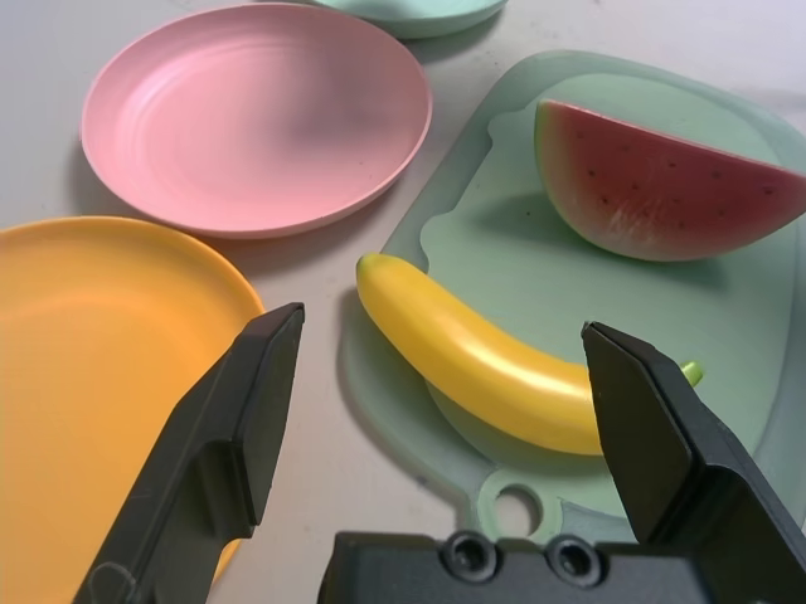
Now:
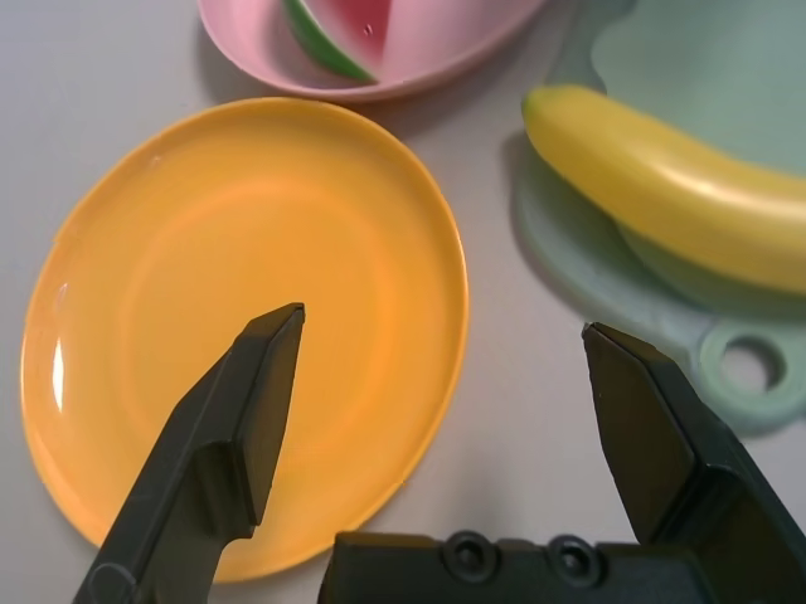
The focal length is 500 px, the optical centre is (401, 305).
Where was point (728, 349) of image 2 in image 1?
[501, 495]
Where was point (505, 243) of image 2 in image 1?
[328, 383]
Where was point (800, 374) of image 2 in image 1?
[552, 520]
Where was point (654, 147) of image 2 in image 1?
[448, 320]
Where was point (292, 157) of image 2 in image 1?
[141, 277]
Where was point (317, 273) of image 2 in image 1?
[141, 393]
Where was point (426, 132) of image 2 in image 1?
[274, 275]
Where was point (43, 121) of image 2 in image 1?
out of view
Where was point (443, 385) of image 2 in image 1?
hidden
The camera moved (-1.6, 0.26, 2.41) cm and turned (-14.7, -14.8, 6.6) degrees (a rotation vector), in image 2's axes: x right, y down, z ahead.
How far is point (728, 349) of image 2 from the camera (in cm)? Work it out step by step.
Match in image 1: (501, 495)
Lens distortion: small
Corrected for the turn = (501, 495) rotated by (14.7, 14.8, -6.6) degrees = (651, 348)
Shift in x = 651 - 728 = -77 px
Pixels from centre = 651 - 401 = 250 px
Depth = (focal length · move right - pixels from centre · move ahead) / shift = (500 · (-1.6) - 250 · 2.41) / (-77) = (-800 - 602.5) / (-77) = -1402.5 / (-77) = 18.2 cm
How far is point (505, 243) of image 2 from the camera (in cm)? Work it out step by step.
Match in image 1: (328, 383)
Lens distortion: small
Corrected for the turn = (328, 383) rotated by (14.7, 14.8, -6.6) degrees = (460, 254)
Shift in x = 460 - 505 = -45 px
Pixels from centre = 460 - 401 = 59 px
Depth = (focal length · move right - pixels from centre · move ahead) / shift = (500 · (-1.6) - 59 · 2.41) / (-45) = (-800 - 142.19) / (-45) = -942.19 / (-45) = 20.9 cm
